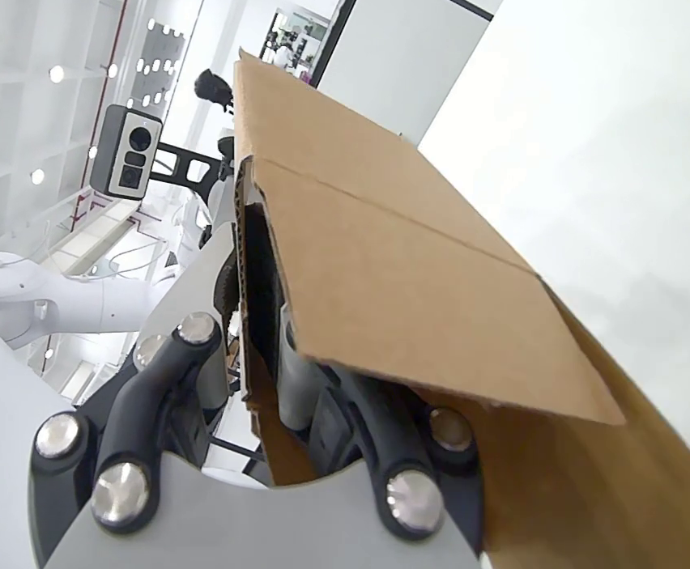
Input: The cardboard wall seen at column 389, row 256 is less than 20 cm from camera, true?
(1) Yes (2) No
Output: (1) Yes
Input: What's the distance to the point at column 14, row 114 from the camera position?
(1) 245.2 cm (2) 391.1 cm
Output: (2) 391.1 cm
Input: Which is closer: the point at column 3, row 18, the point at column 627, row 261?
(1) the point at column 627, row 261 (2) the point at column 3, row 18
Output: (1) the point at column 627, row 261
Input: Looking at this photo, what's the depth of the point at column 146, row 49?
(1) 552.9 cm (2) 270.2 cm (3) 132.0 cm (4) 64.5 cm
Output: (1) 552.9 cm
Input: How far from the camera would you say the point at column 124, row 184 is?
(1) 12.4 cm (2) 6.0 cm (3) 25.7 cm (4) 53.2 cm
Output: (3) 25.7 cm
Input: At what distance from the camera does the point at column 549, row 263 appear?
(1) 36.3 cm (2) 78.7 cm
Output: (1) 36.3 cm
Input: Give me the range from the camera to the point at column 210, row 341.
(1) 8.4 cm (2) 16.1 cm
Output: (1) 8.4 cm
